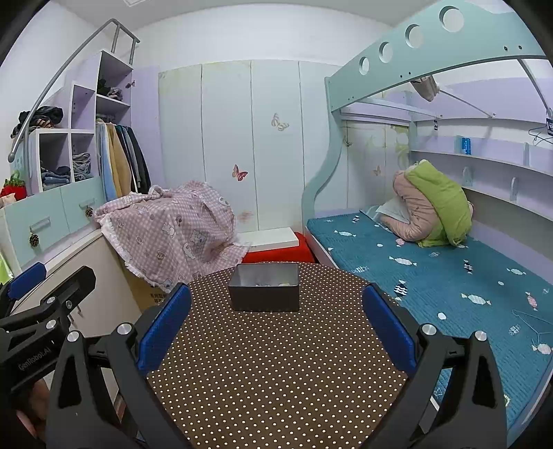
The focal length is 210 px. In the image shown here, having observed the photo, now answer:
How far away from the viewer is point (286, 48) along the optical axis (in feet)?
4.38

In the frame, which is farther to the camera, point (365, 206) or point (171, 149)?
point (365, 206)

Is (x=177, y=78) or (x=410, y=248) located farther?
(x=177, y=78)

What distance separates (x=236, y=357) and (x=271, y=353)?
0.198ft

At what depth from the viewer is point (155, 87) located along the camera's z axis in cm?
122.7

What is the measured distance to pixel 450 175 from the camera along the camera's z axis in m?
1.27

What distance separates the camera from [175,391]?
22.7 centimetres

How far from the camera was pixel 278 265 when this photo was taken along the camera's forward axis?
19.03 inches

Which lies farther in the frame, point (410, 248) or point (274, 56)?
point (274, 56)

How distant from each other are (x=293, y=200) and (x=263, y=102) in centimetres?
84.5

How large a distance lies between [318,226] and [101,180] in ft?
5.17

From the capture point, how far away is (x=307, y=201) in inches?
68.85

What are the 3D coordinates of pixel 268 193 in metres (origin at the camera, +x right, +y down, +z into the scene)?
(-0.060, -0.253, 1.713)

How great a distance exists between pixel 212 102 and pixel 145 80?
63.2 cm

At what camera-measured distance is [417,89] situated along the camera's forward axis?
66.2 cm

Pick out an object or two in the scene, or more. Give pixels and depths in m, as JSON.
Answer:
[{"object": "brown polka-dot cloth", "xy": [277, 359], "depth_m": 0.300}, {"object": "dark metal box", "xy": [264, 286], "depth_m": 0.401}, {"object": "teal cover", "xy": [432, 276], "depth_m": 0.847}]

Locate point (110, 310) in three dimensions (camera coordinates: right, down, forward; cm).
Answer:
(-86.9, 44.9, 80.3)

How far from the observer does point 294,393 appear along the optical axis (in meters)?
0.23
